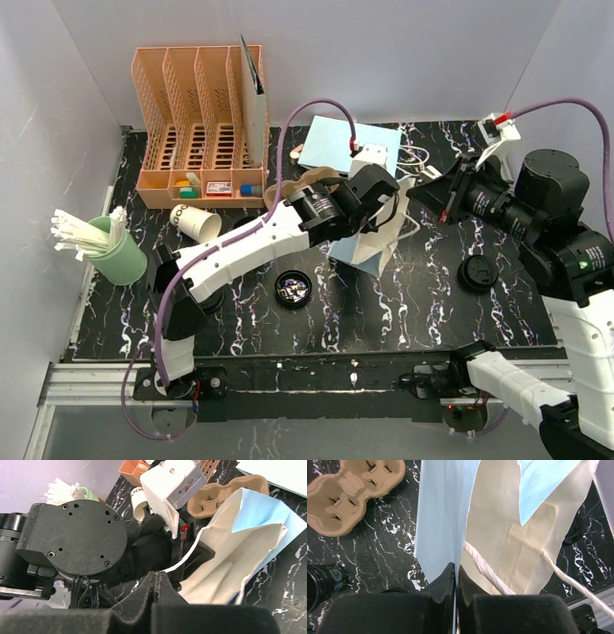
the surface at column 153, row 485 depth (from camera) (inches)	7.3
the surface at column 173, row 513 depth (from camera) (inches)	7.5
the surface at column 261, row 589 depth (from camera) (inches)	18.0
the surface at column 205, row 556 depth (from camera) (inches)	11.4
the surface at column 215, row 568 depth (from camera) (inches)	13.0
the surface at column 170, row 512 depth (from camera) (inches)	7.5
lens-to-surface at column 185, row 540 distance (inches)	8.6
